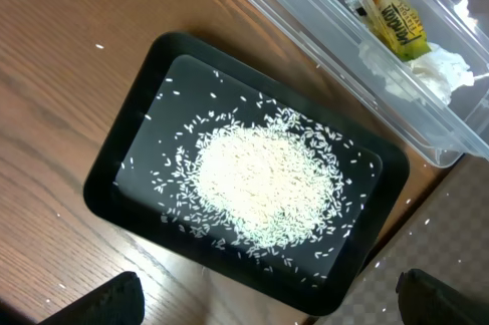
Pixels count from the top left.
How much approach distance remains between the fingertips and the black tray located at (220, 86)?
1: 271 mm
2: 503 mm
1
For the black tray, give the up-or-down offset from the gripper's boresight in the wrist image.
up: 4 mm
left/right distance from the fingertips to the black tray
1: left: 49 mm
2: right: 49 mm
1
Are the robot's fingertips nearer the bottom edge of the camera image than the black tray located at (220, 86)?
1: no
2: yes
2
